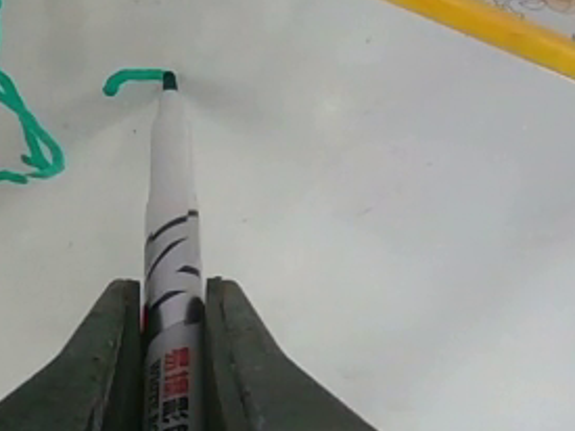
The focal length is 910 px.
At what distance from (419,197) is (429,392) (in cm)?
6.3

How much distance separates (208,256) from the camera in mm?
219

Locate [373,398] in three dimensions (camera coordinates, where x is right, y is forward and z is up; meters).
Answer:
(0.022, 0.247, -0.049)

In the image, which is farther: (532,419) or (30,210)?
(532,419)

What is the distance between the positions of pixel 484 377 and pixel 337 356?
38 mm

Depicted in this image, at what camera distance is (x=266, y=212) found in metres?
0.21

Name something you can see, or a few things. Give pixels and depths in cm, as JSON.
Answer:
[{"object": "white marker", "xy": [162, 203], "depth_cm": 14.9}, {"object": "whiteboard", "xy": [538, 266], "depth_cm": 21.8}]

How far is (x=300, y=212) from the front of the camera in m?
0.21

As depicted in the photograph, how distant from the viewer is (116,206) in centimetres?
21.1

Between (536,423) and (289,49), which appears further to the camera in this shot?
(536,423)

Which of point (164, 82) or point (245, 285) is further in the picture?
point (245, 285)

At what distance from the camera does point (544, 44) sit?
18.5cm

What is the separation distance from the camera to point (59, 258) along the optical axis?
22.1 centimetres

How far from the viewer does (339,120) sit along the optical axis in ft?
0.64

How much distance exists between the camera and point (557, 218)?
21.0cm

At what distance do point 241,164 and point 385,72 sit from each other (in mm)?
38

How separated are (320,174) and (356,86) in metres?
0.02

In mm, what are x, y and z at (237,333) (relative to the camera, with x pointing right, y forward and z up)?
(-7, 117, -15)
